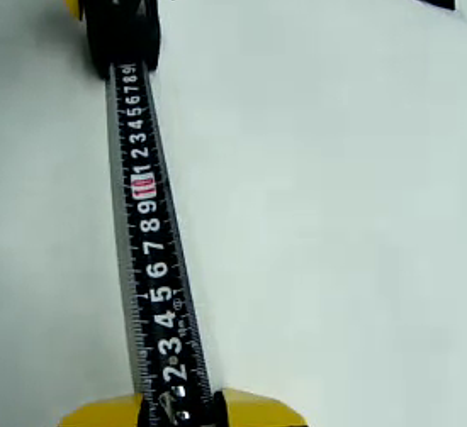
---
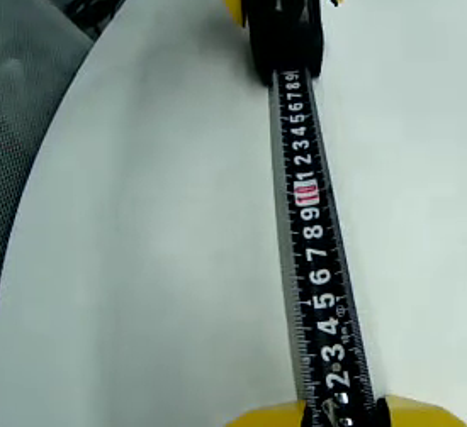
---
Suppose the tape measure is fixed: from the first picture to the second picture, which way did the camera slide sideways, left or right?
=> Left
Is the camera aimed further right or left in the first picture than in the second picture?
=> Right
